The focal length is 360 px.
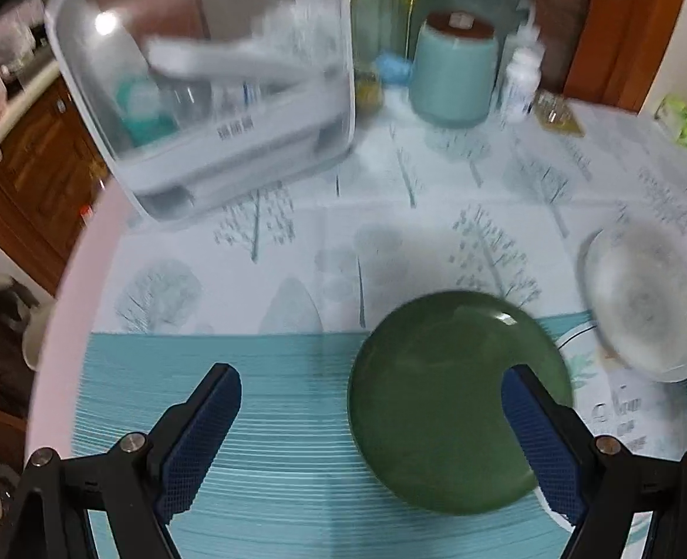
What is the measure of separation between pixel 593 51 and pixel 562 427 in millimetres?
655

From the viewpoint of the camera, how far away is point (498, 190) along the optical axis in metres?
0.37

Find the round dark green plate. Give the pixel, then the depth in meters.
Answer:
(458,402), 0.253 meters

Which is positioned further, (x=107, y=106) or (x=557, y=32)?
(x=557, y=32)

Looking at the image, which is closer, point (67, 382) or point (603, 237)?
point (67, 382)

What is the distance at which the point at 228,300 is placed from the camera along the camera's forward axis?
0.31 metres

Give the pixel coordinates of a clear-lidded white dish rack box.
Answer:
(217,67)

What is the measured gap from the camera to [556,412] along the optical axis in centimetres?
7.8

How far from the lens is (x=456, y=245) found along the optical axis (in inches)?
13.03

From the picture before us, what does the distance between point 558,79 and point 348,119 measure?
43.7cm

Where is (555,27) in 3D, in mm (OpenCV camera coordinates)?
(340, -414, 406)

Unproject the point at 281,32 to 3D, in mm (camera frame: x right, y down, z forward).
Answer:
(-63, -233, 281)

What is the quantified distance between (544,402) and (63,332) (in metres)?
0.42

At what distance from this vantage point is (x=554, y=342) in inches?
9.92

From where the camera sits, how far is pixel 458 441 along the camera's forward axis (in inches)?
9.39

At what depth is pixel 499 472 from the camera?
0.728ft

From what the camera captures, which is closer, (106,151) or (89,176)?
(106,151)

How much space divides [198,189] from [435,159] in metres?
0.27

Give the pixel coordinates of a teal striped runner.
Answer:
(276, 402)

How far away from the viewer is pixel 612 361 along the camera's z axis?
257 millimetres
